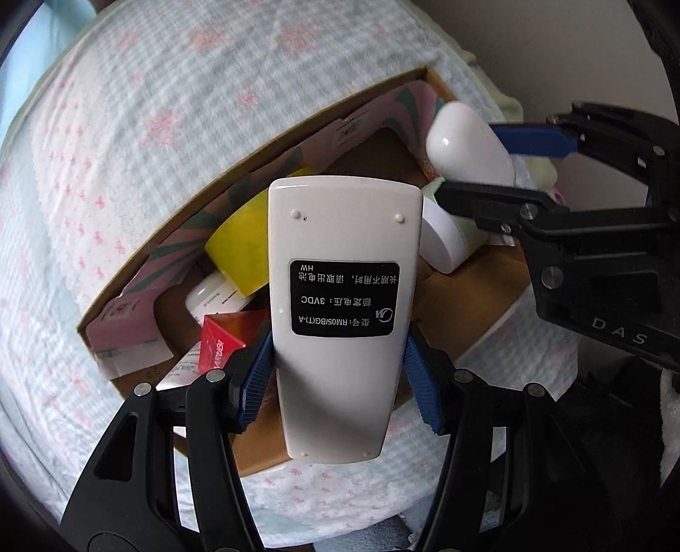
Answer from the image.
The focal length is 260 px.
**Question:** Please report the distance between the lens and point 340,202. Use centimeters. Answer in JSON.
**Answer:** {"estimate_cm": 8.6}

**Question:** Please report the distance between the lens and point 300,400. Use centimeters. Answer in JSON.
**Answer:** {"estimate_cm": 10.7}

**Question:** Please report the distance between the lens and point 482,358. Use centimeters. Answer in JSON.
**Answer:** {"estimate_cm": 24.7}

